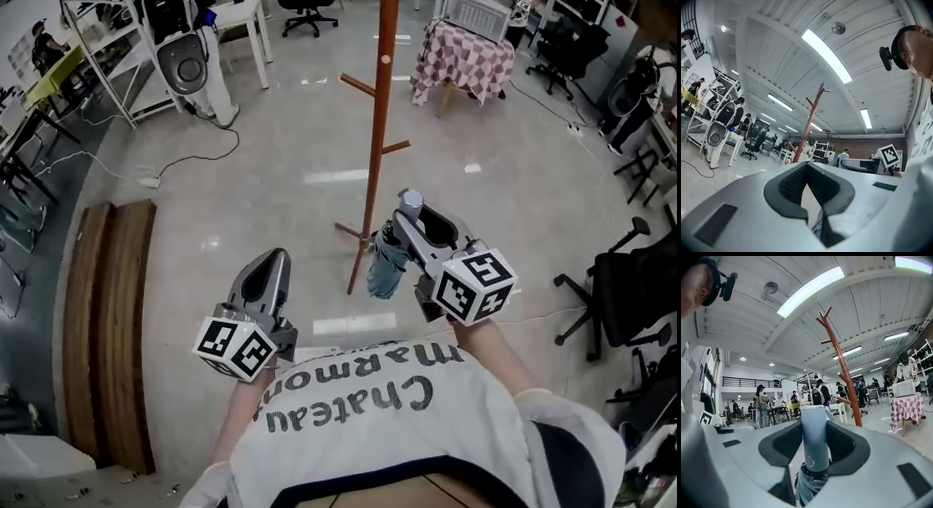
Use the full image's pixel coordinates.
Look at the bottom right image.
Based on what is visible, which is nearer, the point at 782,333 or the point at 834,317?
the point at 834,317

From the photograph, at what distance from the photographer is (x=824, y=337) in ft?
7.313

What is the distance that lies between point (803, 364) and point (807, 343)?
4.351ft

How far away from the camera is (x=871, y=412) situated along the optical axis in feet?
7.586

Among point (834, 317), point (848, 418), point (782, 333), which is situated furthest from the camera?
point (848, 418)

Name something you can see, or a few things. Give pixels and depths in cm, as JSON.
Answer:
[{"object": "stand", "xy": [844, 369], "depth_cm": 35.6}]

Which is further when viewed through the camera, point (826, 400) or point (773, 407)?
point (773, 407)

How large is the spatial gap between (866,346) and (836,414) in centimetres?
339.1

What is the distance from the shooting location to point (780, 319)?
141.7 centimetres

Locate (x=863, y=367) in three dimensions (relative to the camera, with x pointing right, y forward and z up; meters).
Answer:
(3.939, 4.335, 1.018)

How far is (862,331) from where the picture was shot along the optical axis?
6.254ft

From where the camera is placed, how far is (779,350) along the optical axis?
2.498 m

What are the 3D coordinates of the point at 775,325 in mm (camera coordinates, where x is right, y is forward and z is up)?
(-817, 1557, 1390)

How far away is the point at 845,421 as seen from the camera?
215.6 centimetres

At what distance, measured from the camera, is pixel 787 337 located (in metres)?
2.009

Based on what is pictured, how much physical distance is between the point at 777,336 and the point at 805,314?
84.3 centimetres

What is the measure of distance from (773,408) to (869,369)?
20.301 feet

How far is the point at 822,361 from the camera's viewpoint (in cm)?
379.5
